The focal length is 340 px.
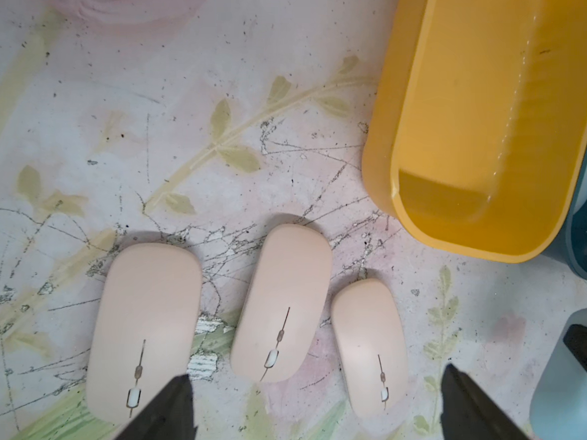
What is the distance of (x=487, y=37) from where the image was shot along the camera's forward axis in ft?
0.88

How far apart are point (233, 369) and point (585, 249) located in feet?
1.21

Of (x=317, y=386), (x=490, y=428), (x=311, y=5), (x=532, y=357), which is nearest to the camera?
(x=490, y=428)

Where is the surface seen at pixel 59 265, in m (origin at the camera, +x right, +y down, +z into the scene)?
(-0.141, 0.025, 0.218)

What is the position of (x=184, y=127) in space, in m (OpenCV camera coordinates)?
(-0.070, -0.057, 0.222)

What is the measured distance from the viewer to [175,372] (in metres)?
0.23

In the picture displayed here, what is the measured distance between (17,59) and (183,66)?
0.09 meters

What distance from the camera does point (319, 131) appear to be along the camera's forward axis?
24.7 cm

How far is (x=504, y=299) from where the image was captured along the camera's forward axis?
32.7cm

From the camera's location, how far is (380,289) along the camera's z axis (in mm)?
268

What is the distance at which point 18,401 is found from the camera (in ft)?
0.74

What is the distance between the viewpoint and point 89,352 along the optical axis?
23.1cm

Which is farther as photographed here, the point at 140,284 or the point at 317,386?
the point at 317,386

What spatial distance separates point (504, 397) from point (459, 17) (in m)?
0.36

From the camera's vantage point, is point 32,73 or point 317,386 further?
point 317,386

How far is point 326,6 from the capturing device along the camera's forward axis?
9.14 inches

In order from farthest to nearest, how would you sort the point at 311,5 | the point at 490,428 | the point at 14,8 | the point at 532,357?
the point at 532,357 → the point at 311,5 → the point at 14,8 → the point at 490,428

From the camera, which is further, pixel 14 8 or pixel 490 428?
pixel 14 8

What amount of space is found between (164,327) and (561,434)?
299 millimetres

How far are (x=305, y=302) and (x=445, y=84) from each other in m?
0.20

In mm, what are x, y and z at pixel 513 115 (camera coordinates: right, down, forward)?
(198, -88, 284)

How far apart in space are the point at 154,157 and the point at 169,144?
0.01 m

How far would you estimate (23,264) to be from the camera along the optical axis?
213mm
